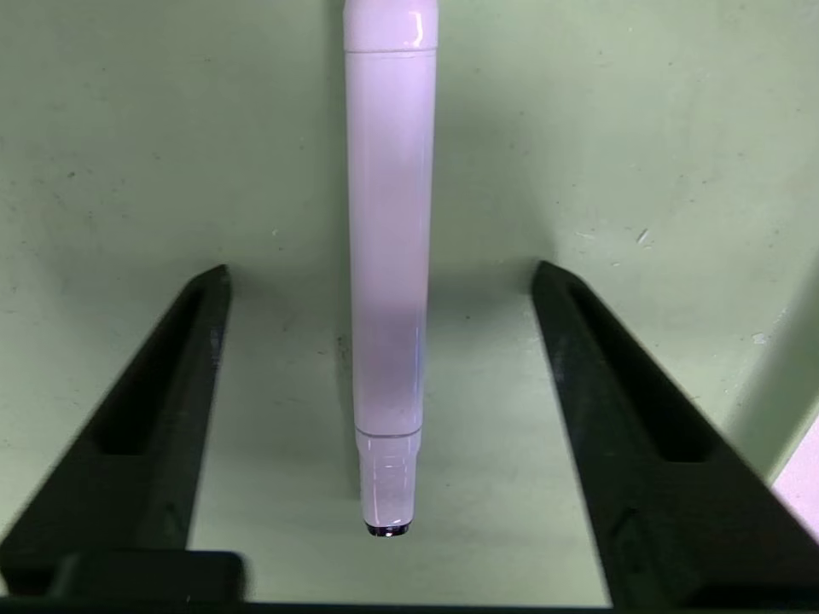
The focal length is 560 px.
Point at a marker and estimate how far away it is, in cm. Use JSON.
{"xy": [389, 257], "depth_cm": 10.6}
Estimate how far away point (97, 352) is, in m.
0.135
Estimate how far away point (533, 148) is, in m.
0.110
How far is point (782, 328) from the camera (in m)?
0.127
